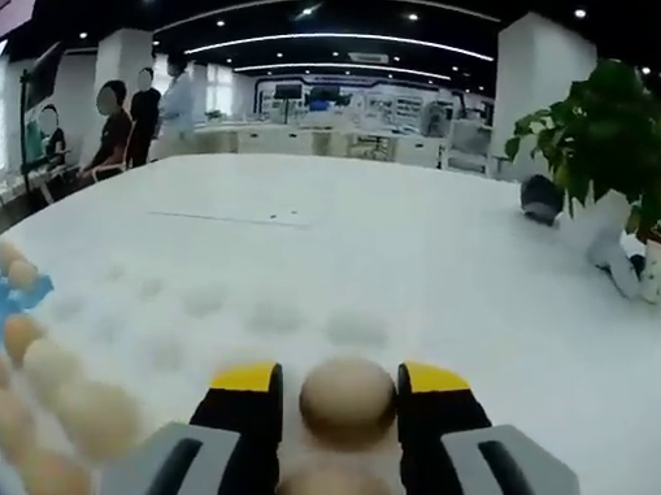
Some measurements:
**Between the white tray located at (x=244, y=318) and pixel (x=146, y=72), what's the distance in centimeters? Digits only.**
375.6

**Between pixel (x=403, y=372) and pixel (x=481, y=56), what's the distance in centimeters? Digits only.**
563.8

**Between pixel (x=553, y=261) and the brown egg located at (x=348, y=400), what's the distance in centimeters? Digits only.**
38.4

**Between pixel (x=295, y=60) and pixel (x=512, y=408), what's the distance in centimeters? Digits only.**
606.5

